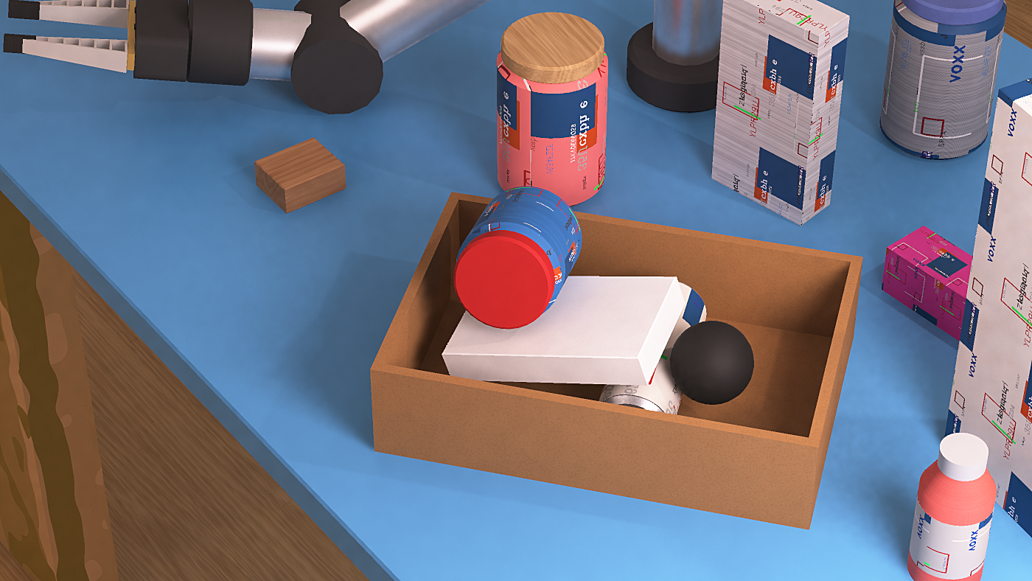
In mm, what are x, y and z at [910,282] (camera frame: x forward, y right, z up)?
(1746, 287, 6)

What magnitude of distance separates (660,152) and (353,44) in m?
0.258

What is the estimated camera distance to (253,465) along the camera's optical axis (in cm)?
291.3

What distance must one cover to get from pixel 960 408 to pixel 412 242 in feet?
1.463

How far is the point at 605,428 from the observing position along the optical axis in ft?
5.171

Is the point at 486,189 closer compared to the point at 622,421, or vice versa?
the point at 622,421

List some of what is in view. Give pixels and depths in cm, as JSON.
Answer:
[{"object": "bottle", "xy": [953, 513], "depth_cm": 149.6}]

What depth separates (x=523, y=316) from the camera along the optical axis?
5.323ft

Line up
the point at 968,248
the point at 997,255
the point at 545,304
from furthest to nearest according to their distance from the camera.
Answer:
the point at 968,248 → the point at 545,304 → the point at 997,255

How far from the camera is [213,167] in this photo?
189.2 cm

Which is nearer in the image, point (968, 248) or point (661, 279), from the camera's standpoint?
point (661, 279)

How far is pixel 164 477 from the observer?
289.8cm

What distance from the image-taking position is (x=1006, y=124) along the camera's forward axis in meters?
1.459

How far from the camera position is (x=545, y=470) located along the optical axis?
1.615m

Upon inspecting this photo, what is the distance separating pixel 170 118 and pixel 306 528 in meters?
0.983

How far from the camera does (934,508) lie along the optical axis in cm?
150.1

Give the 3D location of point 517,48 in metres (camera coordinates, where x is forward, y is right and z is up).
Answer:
(1.785, 0.001, 0.180)

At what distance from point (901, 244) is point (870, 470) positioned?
20.2 centimetres
